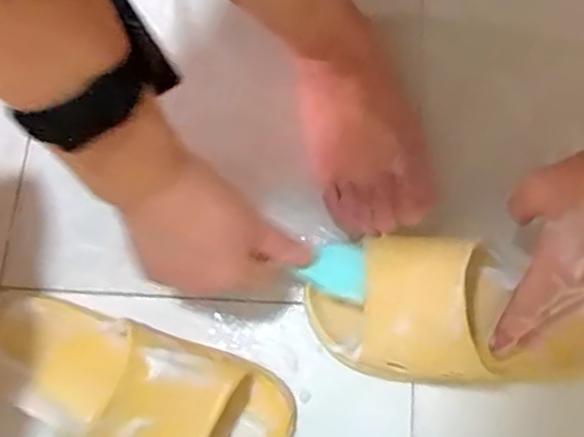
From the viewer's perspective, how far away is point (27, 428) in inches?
18.87

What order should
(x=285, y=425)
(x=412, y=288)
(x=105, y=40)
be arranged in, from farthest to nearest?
1. (x=285, y=425)
2. (x=412, y=288)
3. (x=105, y=40)

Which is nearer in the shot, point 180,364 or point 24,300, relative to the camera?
point 180,364

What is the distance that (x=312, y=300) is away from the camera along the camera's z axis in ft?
1.546

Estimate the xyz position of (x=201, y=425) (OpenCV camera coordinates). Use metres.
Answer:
(-0.059, 0.137, 0.421)

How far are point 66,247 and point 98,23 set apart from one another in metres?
0.233

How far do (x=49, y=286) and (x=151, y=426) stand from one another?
0.504 feet

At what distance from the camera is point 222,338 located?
48.6 cm

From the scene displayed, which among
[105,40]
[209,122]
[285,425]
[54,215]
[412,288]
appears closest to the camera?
[105,40]

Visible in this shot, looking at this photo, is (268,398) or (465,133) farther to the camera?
(465,133)

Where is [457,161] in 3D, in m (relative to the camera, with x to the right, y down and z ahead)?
(0.168, -0.058, 0.618)

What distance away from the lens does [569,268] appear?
37.6cm

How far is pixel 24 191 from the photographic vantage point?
540 millimetres

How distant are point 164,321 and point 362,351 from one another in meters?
0.161

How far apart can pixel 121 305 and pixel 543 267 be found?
31.8cm

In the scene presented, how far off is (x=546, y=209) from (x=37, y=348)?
37.8 centimetres

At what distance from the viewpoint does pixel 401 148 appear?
18.09 inches

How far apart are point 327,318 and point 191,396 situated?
111 mm

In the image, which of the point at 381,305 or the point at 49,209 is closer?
the point at 381,305

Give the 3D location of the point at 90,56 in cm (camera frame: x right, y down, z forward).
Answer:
(-10.6, -8.6, 33.7)

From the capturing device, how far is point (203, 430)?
42.2 centimetres

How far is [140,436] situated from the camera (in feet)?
1.367

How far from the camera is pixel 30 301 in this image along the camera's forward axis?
0.491m
